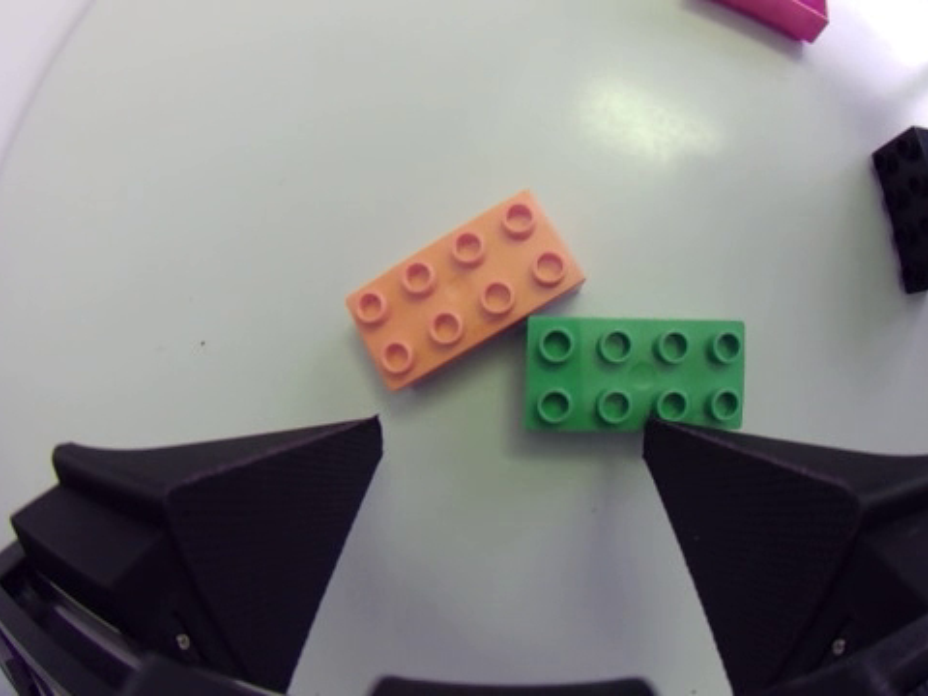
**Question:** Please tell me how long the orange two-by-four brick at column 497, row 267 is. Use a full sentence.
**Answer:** In the real world, the longest dimension of the orange two-by-four brick at column 497, row 267 is about 6.2cm.

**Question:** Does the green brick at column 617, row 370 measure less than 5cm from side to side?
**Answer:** Yes.

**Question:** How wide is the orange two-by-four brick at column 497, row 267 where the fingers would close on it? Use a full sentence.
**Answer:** The estimated width of the orange two-by-four brick at column 497, row 267 is 3.1cm.

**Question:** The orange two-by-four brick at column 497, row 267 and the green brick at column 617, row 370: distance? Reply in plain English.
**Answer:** Straight-line distance, the orange two-by-four brick at column 497, row 267 to the green brick at column 617, row 370: 4.3cm.

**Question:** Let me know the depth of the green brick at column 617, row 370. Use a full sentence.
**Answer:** In this image, the depth of the green brick at column 617, row 370 is roughly 11.4cm.

